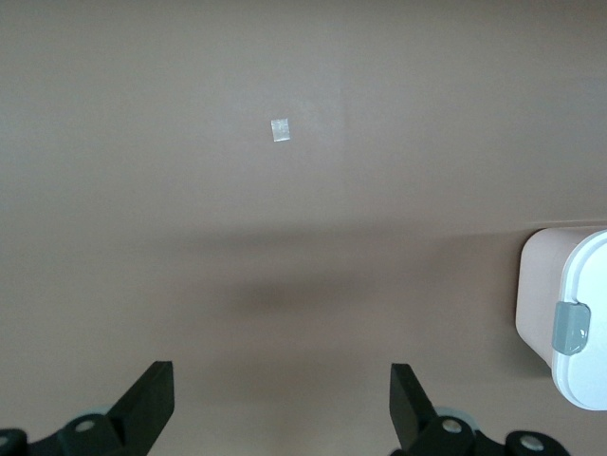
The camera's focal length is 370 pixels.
How far is the lid in front of your fingers, counting only the gripper's forward direction?
Answer:
27.2 cm.
sideways offset the lid vs gripper
Answer:
Just about 34.2 cm right.
